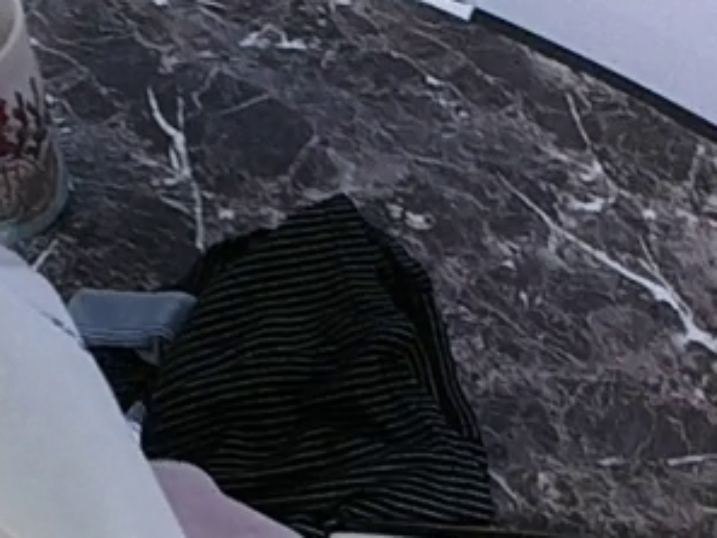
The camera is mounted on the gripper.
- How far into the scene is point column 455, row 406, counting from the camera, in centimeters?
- 40.9 centimeters
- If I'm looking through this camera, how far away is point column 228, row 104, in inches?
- 20.1 inches
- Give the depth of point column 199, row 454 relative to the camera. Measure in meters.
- 0.369 meters
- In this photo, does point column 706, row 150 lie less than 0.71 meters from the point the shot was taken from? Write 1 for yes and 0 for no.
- 1
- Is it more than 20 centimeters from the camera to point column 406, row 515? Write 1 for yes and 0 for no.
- 1
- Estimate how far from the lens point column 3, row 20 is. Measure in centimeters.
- 38.2 centimeters
